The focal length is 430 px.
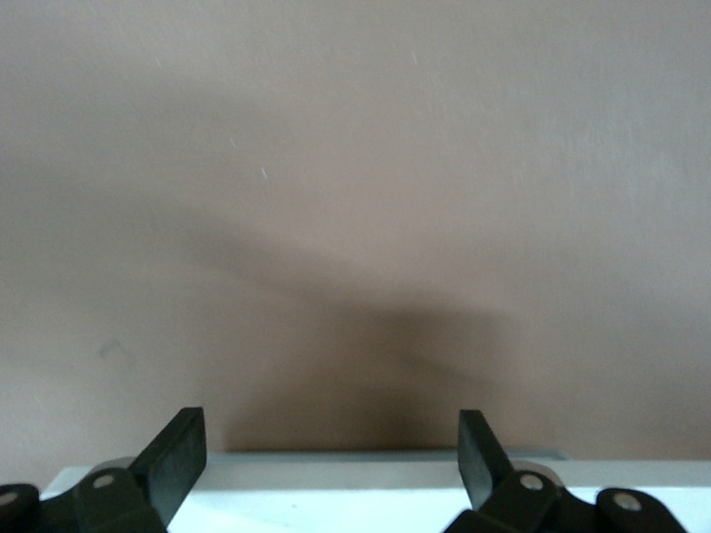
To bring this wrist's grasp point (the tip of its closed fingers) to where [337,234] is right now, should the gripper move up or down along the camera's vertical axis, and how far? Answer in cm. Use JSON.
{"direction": "up", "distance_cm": 8.5}

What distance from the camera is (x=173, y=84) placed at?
24.7cm

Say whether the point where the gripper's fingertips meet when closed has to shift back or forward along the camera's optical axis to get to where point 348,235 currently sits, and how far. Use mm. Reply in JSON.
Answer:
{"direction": "forward", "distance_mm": 109}

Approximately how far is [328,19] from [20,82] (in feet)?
0.601

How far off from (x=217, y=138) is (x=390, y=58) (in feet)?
0.364

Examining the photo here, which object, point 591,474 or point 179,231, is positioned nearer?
point 591,474

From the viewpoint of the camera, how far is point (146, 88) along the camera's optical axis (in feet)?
0.813

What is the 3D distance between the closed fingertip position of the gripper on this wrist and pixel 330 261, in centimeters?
13.5

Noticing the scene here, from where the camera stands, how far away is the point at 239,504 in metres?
0.174

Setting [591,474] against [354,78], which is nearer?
[591,474]

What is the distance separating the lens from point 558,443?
12.72 inches

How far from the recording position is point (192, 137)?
10.09 inches

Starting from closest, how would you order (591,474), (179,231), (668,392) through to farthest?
(591,474), (179,231), (668,392)

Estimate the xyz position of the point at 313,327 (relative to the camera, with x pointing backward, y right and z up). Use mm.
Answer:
(-296, -31, -38)

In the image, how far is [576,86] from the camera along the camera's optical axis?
240 mm

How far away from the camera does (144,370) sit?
31.2 cm

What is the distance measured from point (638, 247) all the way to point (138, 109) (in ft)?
1.041

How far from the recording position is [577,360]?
0.298 m

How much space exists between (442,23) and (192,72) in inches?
5.61

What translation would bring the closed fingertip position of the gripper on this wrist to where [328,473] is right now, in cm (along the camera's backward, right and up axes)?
(-1.4, -0.2, -2.2)

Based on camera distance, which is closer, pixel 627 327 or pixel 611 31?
pixel 611 31

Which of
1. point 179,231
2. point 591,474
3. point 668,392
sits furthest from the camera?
point 668,392

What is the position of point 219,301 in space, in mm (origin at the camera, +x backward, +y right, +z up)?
(-292, -95, -21)

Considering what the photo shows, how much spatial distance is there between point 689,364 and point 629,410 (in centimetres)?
5.1

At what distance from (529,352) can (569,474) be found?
12.6cm

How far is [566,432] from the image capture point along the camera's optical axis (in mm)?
319

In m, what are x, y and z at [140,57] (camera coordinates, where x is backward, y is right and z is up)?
(-0.243, -0.124, 0.122)
